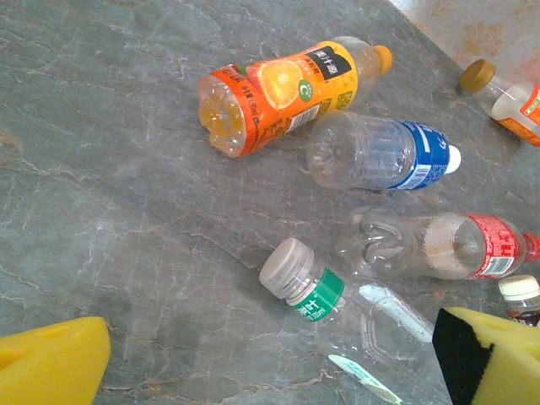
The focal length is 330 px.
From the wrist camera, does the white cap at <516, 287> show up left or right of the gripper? right
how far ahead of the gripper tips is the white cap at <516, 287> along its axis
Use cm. 21.0 cm
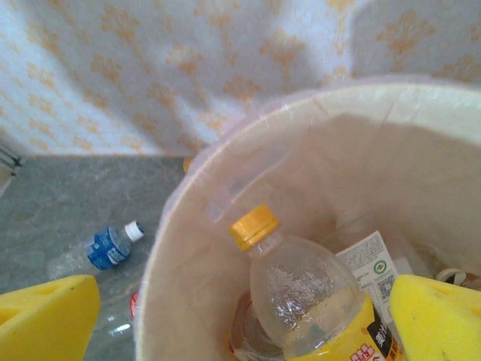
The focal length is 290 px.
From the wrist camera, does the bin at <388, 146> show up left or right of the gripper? right
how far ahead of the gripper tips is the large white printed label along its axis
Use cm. 13.0 cm
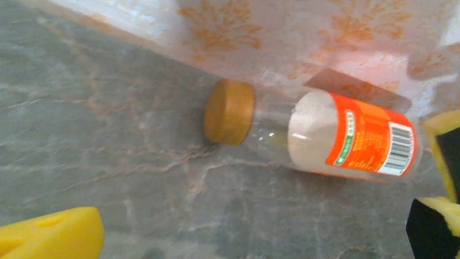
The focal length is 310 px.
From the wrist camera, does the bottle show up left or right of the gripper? right
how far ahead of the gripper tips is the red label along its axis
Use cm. 10.8 cm
